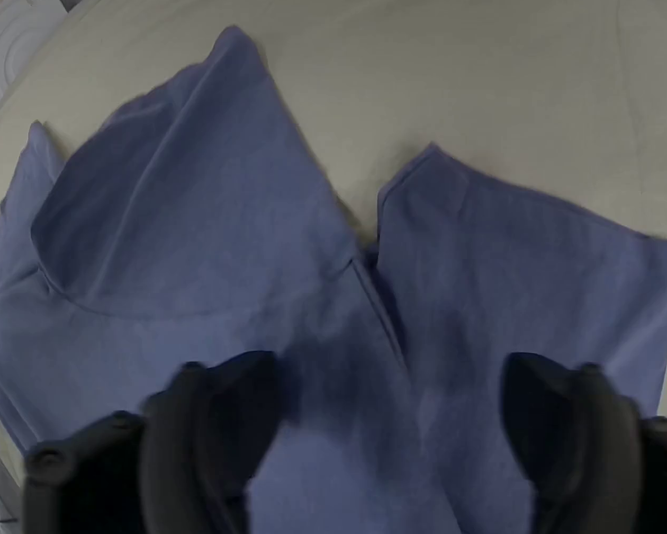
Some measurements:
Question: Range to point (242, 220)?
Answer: Roughly 14.8 cm

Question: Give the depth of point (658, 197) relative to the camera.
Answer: Roughly 10.2 cm

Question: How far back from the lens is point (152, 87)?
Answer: Roughly 19.5 cm

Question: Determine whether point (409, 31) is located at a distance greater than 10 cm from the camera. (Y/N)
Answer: Y

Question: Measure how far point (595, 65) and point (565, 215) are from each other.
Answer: Roughly 14.4 cm

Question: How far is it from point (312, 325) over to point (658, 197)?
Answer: Roughly 22.1 cm

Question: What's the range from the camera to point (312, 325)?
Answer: Roughly 15.9 cm

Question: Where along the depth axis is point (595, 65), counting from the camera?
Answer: Roughly 12.5 cm

